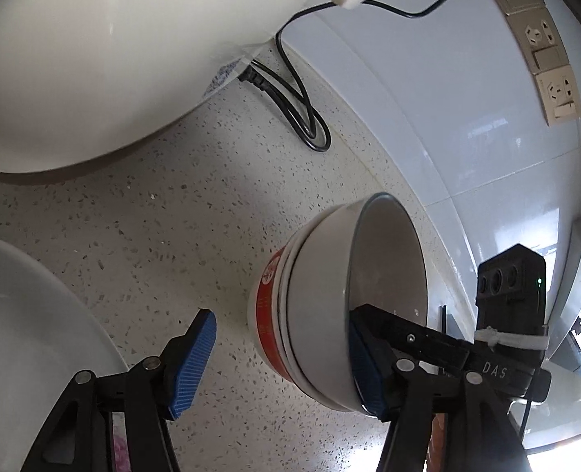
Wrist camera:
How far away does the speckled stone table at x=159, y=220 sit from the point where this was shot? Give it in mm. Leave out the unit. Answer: 158
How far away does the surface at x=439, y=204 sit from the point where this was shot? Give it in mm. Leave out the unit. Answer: 389
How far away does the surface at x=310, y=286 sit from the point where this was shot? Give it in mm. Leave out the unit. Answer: 106
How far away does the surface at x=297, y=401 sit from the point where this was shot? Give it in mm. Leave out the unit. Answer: 190
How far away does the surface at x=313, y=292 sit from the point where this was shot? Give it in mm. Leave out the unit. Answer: 103
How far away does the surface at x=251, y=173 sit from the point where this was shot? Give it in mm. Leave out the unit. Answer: 224
